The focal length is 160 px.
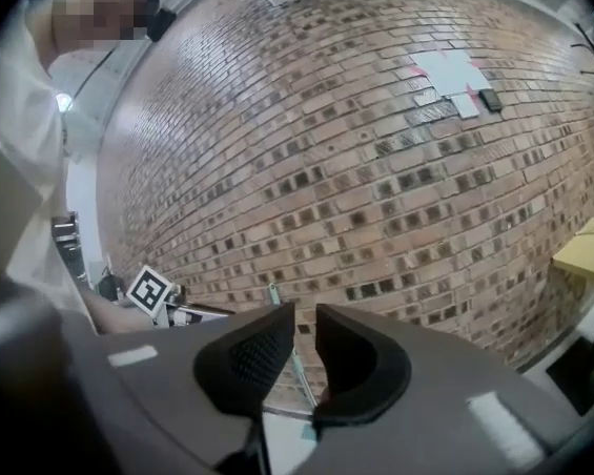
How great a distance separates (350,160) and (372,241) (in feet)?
0.865

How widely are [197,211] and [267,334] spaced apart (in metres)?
0.825

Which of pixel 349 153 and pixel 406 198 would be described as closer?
pixel 406 198

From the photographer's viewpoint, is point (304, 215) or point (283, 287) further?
point (283, 287)

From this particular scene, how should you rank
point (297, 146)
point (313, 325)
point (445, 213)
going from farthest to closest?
1. point (313, 325)
2. point (297, 146)
3. point (445, 213)

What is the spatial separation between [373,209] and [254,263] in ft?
1.586

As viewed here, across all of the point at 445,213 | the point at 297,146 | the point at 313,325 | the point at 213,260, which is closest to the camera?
the point at 445,213

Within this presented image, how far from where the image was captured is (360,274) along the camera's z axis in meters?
0.493

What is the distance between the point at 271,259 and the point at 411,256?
48.4cm

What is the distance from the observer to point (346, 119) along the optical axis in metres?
0.426

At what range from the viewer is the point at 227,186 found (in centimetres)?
62.8

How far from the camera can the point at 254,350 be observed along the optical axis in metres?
0.072

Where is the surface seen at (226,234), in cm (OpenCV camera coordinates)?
(-30.9, -0.9, 66.7)

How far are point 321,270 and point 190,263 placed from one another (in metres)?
0.732

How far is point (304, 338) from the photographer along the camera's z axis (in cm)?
61.2

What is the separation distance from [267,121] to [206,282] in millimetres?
817

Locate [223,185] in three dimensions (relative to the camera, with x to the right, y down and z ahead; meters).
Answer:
(-0.322, -0.223, 0.636)

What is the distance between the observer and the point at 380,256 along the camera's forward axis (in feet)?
1.517

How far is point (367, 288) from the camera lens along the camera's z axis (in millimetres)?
491

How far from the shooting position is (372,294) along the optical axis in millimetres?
487

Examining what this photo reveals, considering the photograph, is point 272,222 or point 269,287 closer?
point 272,222

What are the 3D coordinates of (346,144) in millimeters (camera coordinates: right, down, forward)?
(156, -295, 442)

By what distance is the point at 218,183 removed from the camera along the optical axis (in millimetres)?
645
